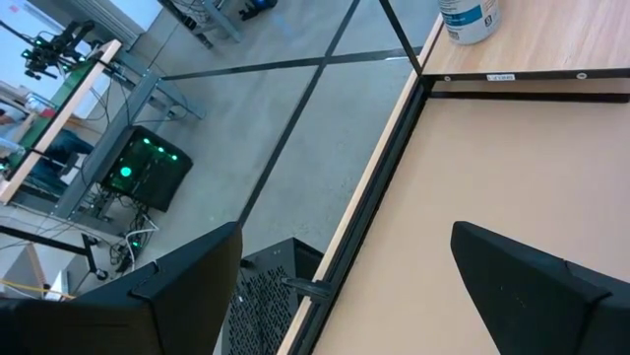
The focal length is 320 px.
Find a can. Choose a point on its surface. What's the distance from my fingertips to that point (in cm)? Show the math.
Where the fingertips would meet: pixel (347, 236), depth ≈ 11.0 cm
Can: pixel (471, 16), depth ≈ 36.2 cm
Ahead = object depth - fingertip depth = 36.2 - 11.0 = 25.2 cm
Right of the fingertips ≈ 16.6 cm
Down from the fingertips ≈ -20.7 cm
Distance = sqrt(ahead^2 + right^2 + down^2) = sqrt(25.2^2 + 16.6^2 + (-20.7)^2) = 36.6 cm
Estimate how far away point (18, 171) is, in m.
1.686
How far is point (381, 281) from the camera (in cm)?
37.9
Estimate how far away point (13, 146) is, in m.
1.804
